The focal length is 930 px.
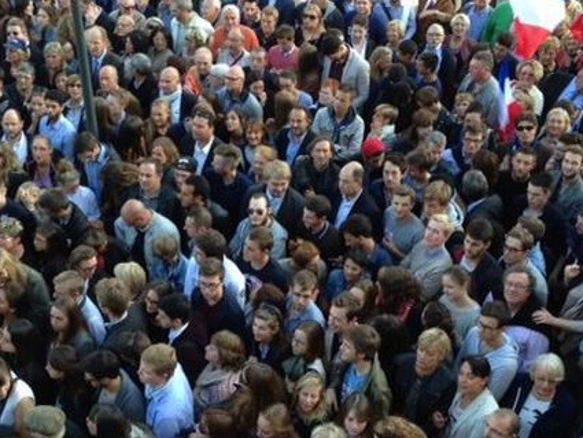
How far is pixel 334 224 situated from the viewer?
6.98m

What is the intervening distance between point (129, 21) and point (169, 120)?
2402mm

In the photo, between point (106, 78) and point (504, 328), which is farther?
point (106, 78)

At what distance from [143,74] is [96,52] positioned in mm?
761

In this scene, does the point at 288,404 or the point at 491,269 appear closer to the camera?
the point at 288,404

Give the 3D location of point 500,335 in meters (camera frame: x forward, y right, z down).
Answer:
(5.21, 1.17, 0.65)

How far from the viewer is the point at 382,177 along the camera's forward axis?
24.1 feet

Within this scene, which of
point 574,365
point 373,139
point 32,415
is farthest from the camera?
point 373,139

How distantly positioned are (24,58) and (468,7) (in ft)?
16.4

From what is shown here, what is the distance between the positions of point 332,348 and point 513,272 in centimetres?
116

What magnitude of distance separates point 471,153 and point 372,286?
2.16m

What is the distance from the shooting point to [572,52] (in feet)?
31.6

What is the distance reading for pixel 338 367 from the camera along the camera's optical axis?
208 inches

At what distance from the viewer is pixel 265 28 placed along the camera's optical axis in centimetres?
1019

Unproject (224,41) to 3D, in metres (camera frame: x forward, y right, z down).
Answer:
(9.85, -0.71, -1.88)

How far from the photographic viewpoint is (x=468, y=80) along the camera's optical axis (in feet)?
28.6

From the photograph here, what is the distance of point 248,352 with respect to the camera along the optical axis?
18.8 ft

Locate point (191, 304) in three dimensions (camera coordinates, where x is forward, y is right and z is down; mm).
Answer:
(5792, -629, 534)

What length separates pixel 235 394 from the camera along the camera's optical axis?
486 centimetres

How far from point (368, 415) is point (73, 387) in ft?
5.44

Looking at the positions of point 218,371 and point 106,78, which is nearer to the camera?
point 218,371

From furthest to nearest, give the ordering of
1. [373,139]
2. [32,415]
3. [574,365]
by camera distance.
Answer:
[373,139], [574,365], [32,415]

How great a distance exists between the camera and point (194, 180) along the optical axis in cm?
676
